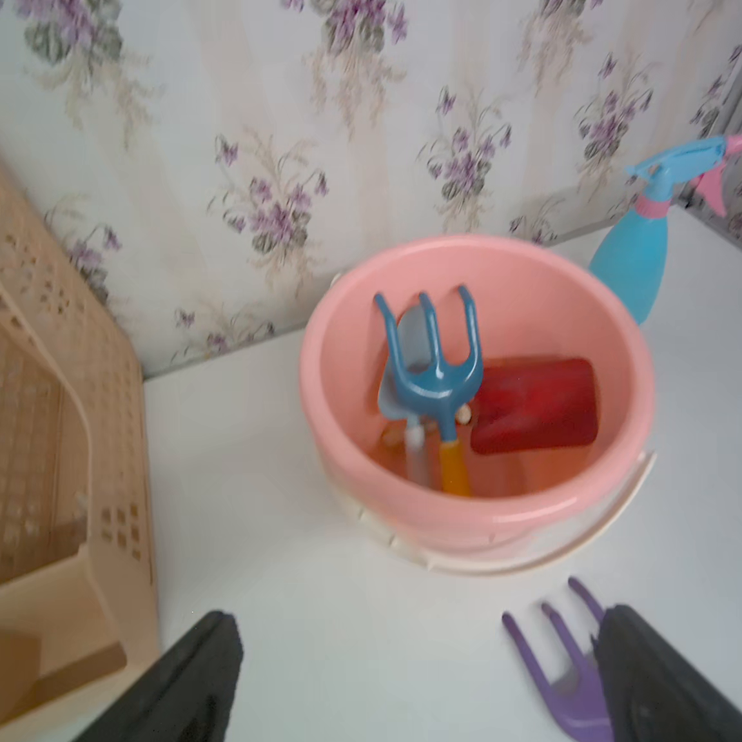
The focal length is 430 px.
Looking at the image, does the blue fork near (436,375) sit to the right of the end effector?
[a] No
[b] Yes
b
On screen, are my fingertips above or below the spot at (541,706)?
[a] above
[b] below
a
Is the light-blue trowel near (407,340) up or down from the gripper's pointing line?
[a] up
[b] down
b
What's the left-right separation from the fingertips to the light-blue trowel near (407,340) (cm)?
left: 1.0 centimetres
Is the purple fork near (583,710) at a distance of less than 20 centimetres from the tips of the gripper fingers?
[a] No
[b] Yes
a
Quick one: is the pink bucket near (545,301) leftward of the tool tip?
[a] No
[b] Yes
a
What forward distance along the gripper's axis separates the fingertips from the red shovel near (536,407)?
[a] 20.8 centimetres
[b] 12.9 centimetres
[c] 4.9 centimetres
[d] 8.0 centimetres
a
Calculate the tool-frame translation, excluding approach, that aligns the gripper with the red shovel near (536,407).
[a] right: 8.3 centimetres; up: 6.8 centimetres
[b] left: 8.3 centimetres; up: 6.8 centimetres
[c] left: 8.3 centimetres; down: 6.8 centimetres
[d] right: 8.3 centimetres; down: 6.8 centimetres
d
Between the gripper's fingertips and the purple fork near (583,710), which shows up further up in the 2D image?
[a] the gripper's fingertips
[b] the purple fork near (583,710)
a
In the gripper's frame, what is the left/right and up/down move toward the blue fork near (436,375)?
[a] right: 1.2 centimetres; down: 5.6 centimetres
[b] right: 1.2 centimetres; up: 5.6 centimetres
a
